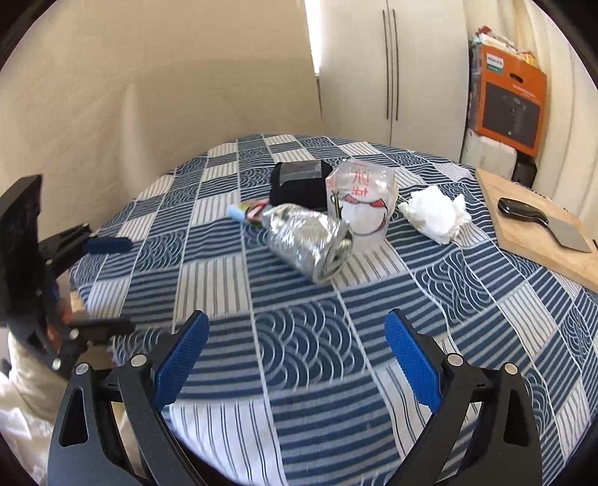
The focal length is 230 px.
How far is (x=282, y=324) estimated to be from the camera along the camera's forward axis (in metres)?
0.176

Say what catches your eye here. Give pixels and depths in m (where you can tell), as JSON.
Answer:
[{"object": "crumpled white tissue", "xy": [435, 213], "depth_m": 0.201}, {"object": "wooden cutting board", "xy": [534, 228]}]

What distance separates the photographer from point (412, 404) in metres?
0.112

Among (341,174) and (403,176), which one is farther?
(403,176)

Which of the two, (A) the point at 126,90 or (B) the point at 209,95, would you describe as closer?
(A) the point at 126,90

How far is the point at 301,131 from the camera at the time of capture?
896mm

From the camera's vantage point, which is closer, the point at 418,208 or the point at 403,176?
the point at 418,208

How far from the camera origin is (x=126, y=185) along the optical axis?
38.7 centimetres

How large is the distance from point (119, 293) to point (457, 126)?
1686 millimetres

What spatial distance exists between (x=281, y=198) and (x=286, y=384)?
19.9 cm

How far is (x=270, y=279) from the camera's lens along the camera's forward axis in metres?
0.212

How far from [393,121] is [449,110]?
0.395 meters

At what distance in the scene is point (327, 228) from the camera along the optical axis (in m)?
0.175

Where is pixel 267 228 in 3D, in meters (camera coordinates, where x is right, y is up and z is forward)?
(-0.023, 0.020, 0.213)

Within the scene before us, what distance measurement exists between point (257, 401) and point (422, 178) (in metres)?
0.392

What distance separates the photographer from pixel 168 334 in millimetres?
173

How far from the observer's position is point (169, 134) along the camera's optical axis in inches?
16.66

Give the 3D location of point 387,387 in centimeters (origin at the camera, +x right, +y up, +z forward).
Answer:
(6.3, -9.1, 12.4)
